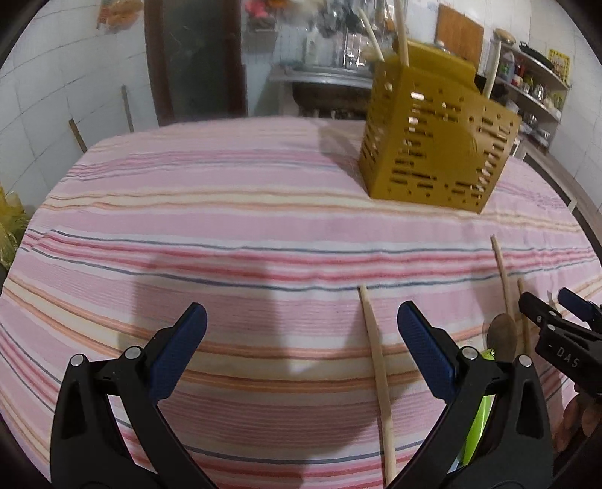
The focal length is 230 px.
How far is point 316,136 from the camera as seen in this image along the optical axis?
0.29 meters

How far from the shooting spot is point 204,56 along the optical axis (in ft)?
3.30

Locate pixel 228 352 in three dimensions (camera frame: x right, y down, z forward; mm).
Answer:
(-41, 63, 115)

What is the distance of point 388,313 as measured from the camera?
136mm

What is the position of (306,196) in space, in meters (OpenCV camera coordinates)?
(0.005, -0.039, 0.207)

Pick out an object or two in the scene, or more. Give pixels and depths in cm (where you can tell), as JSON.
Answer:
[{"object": "thin wooden stick", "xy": [378, 372], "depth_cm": 11.1}, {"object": "wooden spoon", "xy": [506, 295]}]

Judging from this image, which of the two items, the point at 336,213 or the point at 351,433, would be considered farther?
the point at 336,213

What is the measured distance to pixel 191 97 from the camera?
1.21 m

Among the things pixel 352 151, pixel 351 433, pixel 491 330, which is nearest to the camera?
pixel 351 433

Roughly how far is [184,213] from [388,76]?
212mm

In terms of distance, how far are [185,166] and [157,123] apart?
5.123ft

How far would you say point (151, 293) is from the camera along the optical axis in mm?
132

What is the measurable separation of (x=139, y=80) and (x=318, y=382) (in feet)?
5.97

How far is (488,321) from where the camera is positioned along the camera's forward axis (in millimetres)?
127

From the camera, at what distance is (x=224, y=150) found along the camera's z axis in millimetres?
258

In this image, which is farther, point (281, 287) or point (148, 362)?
point (281, 287)

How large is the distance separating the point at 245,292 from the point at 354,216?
4.30 inches

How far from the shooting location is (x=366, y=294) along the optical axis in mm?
145
